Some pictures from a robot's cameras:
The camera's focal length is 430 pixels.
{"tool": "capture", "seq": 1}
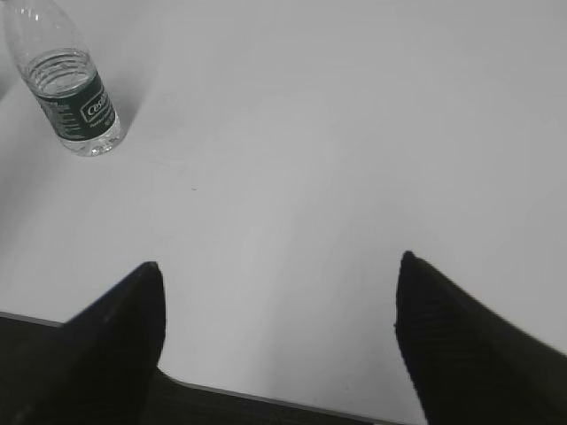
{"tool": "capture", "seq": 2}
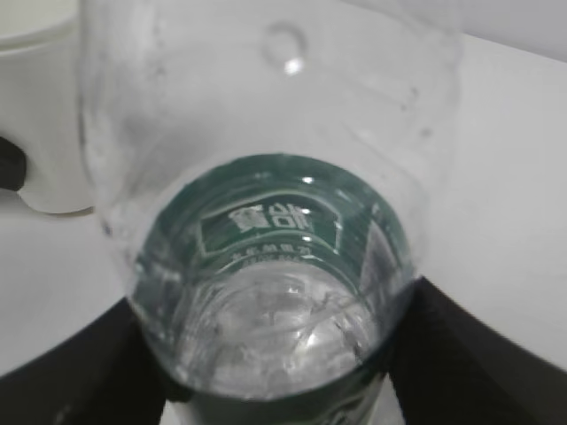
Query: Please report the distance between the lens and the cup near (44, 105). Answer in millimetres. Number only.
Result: 167
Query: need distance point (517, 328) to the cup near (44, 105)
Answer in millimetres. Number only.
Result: 198
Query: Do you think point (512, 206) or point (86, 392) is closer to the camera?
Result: point (86, 392)
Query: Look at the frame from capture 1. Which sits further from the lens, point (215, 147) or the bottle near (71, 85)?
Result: point (215, 147)
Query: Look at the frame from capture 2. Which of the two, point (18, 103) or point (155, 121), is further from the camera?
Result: point (155, 121)
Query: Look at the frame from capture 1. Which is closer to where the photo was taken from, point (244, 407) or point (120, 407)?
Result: point (120, 407)
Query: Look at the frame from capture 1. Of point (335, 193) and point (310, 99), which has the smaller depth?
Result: point (335, 193)
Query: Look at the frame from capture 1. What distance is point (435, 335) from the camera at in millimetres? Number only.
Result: 96
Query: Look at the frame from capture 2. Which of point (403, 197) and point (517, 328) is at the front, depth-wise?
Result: point (517, 328)
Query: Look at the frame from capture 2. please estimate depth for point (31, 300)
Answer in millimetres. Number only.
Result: 175
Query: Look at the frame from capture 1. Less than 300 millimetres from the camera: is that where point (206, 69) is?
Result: no
